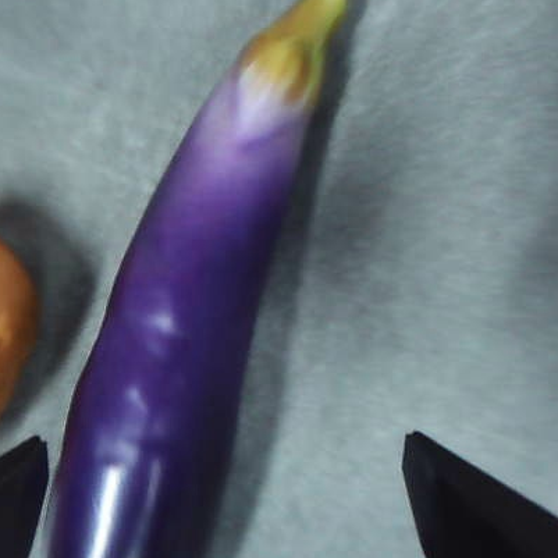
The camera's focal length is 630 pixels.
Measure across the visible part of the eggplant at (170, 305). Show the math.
Physical size ≈ 3.8 cm
Opposite edges: (111, 291), (253, 327)
Size in pixels = √((253 - 111)² + (327 - 291)²) = 146 px
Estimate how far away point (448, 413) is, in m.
0.18
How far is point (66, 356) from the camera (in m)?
0.21
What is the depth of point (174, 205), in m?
0.15
